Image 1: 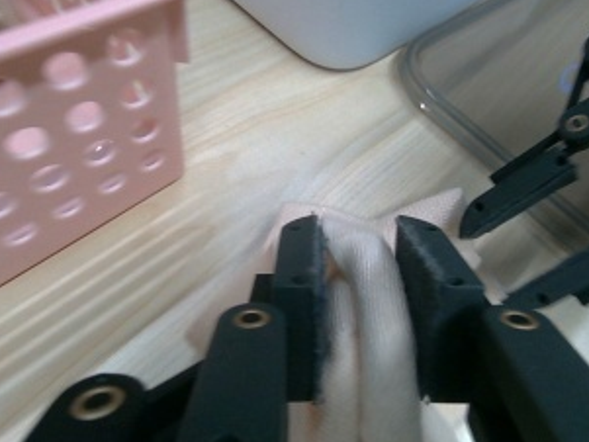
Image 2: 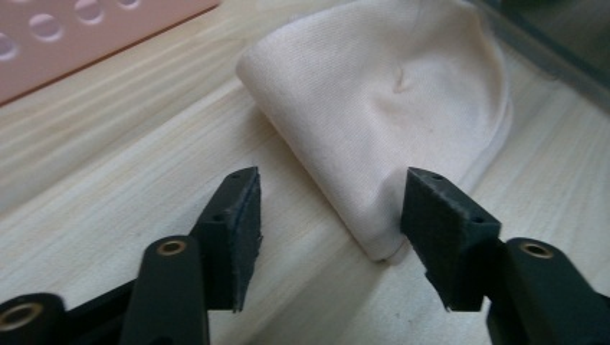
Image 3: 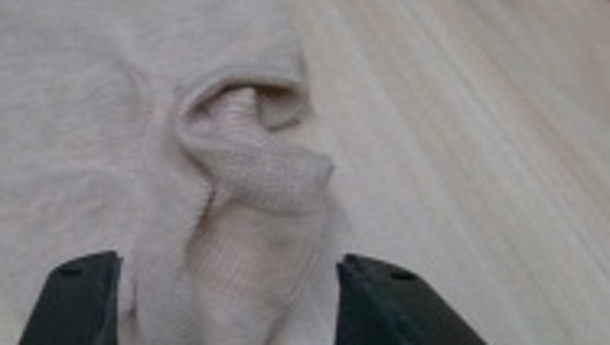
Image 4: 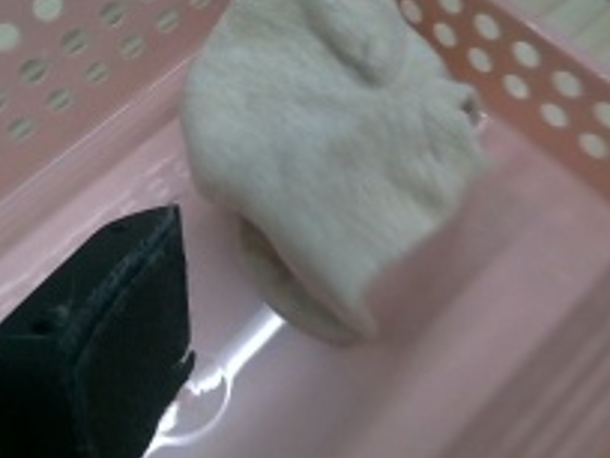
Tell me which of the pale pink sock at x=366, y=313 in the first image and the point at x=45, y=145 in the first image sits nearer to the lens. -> the pale pink sock at x=366, y=313 in the first image
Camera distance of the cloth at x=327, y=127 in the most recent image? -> 16.6 centimeters
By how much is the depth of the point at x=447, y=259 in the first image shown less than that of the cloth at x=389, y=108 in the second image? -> 2.8 centimeters
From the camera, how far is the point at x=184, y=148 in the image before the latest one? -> 16.1 centimeters
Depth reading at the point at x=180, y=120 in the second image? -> 12.4 centimeters
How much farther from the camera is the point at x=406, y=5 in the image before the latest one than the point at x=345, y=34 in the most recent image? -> 3.8 centimeters
